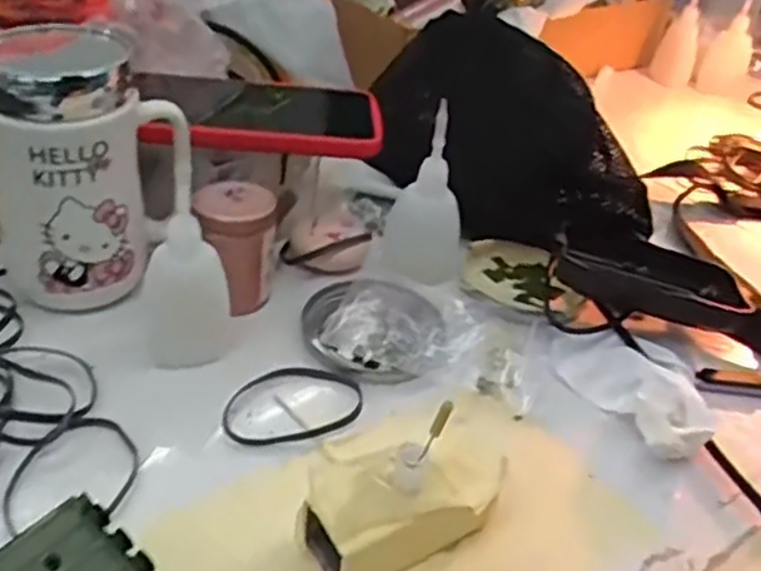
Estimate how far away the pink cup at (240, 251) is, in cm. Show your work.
Edges: (213, 183), (260, 309)
Actual size: about 7.6 cm
Size in the image = sqrt((260 - 213)^2 + (309 - 183)^2) = 134 px
Focal length: about 780 px
Depth = focal length * actual size / size in the image = 780 * 7.6 / 134 = 44.2 cm
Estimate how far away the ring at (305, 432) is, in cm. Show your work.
Edges: (222, 414), (362, 395)
Actual size: about 7.0 cm
Size in the image = sqrt((362 - 222)^2 + (414 - 395)^2) = 141 px
Depth = focal length * actual size / size in the image = 780 * 7.0 / 141 = 38.7 cm
